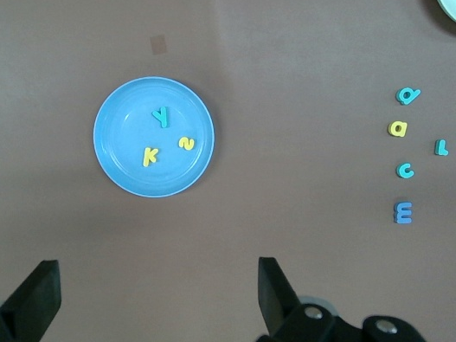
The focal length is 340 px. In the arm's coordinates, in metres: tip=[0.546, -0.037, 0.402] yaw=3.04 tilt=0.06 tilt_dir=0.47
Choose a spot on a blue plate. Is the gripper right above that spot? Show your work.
Blue plate: at (153, 112)
Where the gripper would land: (188, 146)
Gap right in the image ≈ -0.056 m
Gap up in the image ≈ 0.057 m
Image right, in the arm's axes = (cos(yaw), sin(yaw)) = (cos(3.04), sin(3.04)) = (-0.995, 0.101)
Image up, in the arm's axes = (-sin(yaw), cos(yaw)) = (-0.101, -0.995)
Move = gap right · image right + gap up · image up = -0.056 · (-0.995, 0.101) + 0.057 · (-0.101, -0.995) = (0.050, -0.062) m
Target = tip + move = (0.546, -0.037) + (0.050, -0.062) = (0.596, -0.099) m
Distance to move = √(0.050² + (-0.062)²) = 0.080 m
Lined up (within 0.02 m)? 0.080 ≥ 0.02, so no
